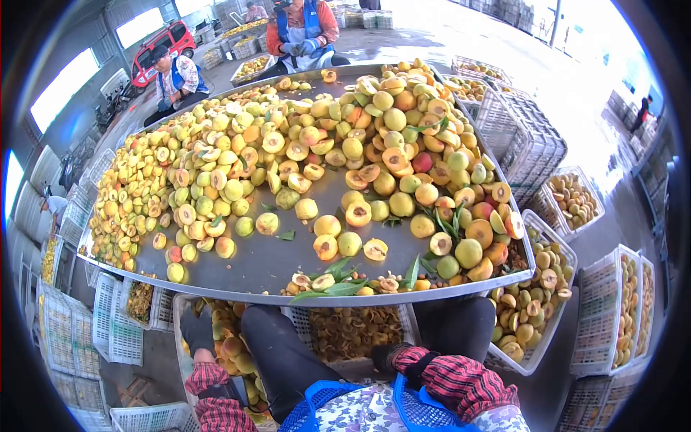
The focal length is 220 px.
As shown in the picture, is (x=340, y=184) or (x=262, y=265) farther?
(x=340, y=184)

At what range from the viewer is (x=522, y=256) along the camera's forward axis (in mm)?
422

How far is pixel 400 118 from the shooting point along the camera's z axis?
56.8 cm

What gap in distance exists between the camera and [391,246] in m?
0.518

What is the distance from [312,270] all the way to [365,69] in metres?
1.026

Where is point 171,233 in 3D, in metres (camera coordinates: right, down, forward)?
(-0.638, 0.078, 0.628)

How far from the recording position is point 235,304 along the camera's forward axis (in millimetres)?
602

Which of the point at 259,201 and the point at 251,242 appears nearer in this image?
the point at 251,242

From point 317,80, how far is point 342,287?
1.007 metres

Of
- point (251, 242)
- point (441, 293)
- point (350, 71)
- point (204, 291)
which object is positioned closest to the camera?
point (441, 293)

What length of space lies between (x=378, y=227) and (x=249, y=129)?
1.656 feet

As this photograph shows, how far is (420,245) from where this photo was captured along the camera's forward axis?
19.93 inches

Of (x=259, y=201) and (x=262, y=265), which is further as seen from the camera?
(x=259, y=201)

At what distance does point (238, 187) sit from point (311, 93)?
2.049 ft

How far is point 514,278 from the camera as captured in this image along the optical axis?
0.384m

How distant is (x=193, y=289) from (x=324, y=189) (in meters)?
0.469

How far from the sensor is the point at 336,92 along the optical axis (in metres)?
0.975

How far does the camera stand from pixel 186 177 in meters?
0.573

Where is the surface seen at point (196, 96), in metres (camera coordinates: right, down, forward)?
(-1.253, -0.977, 1.366)

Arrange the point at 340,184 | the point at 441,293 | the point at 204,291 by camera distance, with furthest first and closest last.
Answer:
1. the point at 340,184
2. the point at 204,291
3. the point at 441,293

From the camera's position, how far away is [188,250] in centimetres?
53.5

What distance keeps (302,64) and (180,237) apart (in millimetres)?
1221

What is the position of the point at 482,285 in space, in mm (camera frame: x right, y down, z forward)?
(292, 154, 386)
